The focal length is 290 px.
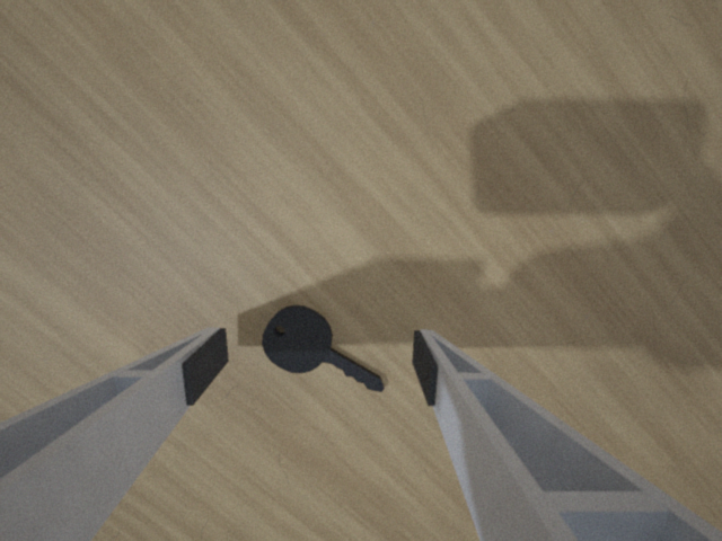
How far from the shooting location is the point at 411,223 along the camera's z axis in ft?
0.33

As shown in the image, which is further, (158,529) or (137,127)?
(158,529)

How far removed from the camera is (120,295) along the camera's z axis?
0.334ft

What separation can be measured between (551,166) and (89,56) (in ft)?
0.49

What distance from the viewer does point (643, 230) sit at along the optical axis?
10.3cm

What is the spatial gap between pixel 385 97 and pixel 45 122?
107 mm

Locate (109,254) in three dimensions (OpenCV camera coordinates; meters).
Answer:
(-0.085, -0.006, 0.099)

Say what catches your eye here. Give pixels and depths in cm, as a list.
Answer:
- key (309,346): 10.3 cm

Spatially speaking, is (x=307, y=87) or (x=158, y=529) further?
(x=158, y=529)

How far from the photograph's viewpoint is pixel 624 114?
0.10m

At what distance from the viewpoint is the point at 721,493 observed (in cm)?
12.3

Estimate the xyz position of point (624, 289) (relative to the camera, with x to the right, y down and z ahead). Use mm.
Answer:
(95, 7, 106)

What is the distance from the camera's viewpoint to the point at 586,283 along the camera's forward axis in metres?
0.11

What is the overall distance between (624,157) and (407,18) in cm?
8.4

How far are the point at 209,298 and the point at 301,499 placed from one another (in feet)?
0.29

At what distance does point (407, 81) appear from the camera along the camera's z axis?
0.09 metres

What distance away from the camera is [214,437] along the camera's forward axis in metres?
0.11
